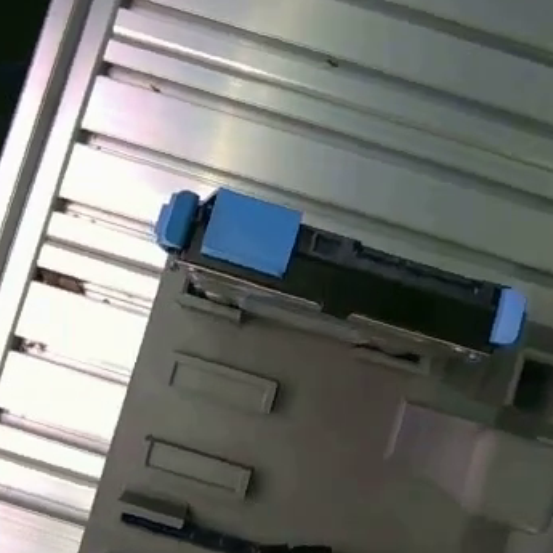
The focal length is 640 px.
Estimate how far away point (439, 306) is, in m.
0.193
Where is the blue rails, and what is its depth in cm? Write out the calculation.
Location: (250, 233)
Opposite edges: (327, 313), (352, 240)
Size in the image = sqrt((352 - 327)^2 + (313 - 240)^2) = 77 px
Actual size ≈ 2.3 cm
Distance = focal length * actual size / size in the image = 640 * 2.3 / 77 = 19.1 cm
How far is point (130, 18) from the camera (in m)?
0.352
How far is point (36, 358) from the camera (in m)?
0.348
